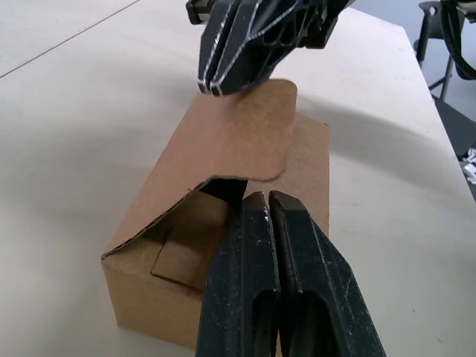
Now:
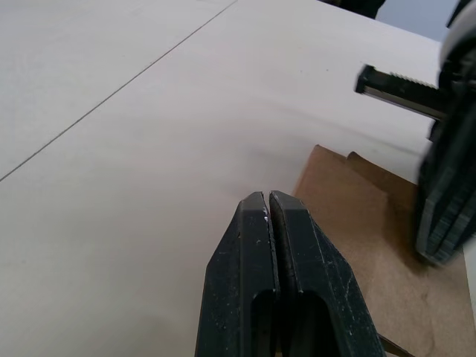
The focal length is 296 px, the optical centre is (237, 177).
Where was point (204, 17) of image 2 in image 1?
out of view
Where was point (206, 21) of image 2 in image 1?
out of view
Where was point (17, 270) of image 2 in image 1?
out of view
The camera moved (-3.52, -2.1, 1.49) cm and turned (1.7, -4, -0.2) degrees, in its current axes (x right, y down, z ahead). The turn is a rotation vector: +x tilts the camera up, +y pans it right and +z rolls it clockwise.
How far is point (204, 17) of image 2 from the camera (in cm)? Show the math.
Same point in image 1: out of view, so can't triangulate
Depth ≈ 39.3 cm
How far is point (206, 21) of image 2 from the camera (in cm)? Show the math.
Same point in image 1: out of view, so can't triangulate
Depth ≈ 38.6 cm
